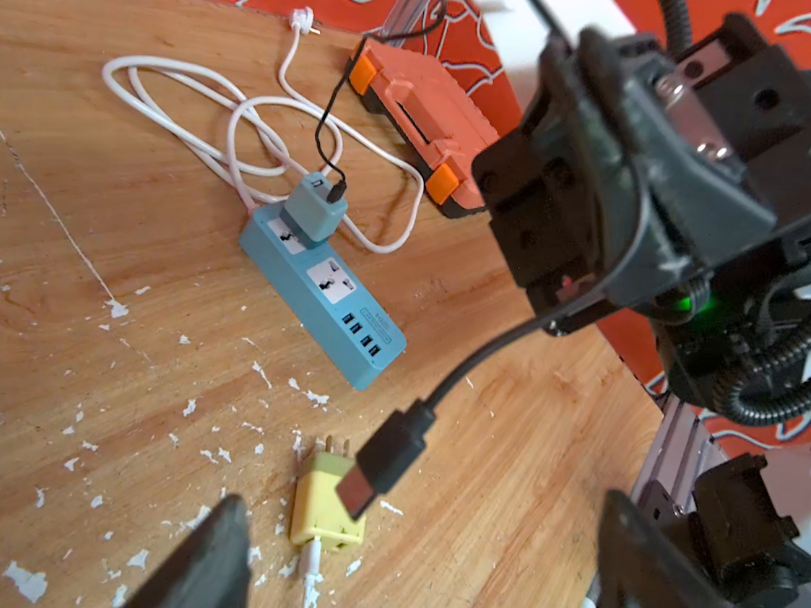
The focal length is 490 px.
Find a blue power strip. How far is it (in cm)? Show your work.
Pixel: (341, 316)
Edges: (256, 211), (385, 368)
Apparent size = sqrt((385 - 256)^2 + (368 - 211)^2) = 203 px
Physical size ≈ 15.6 cm
Depth = focal length * physical size / apparent size = 490 * 15.6 / 203 = 37.7 cm
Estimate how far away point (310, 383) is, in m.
0.363
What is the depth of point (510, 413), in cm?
47.0
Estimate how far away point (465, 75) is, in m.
0.841
